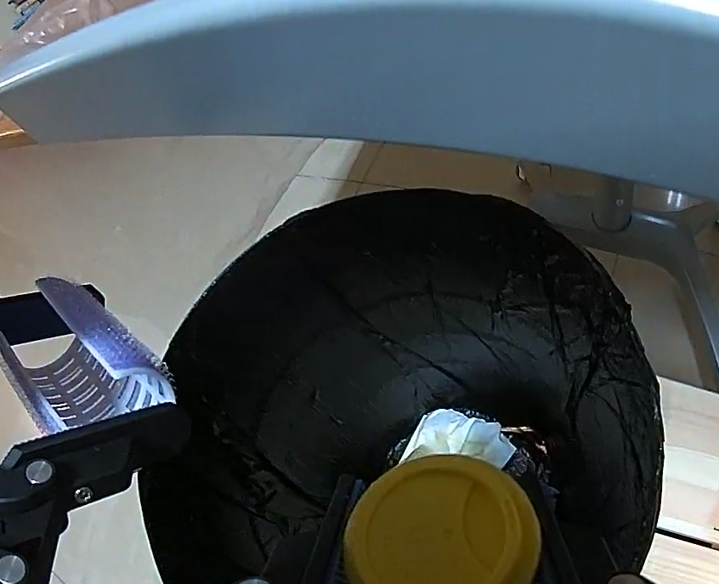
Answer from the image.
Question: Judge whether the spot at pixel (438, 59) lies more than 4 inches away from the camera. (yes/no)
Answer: no

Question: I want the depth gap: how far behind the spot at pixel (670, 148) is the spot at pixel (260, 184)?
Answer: approximately 47 inches

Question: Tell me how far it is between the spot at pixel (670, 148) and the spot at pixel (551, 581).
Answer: approximately 3 inches

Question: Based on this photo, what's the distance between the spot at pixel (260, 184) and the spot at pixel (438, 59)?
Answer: approximately 48 inches

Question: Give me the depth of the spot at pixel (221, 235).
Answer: approximately 48 inches

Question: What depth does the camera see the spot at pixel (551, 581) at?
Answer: approximately 3 inches

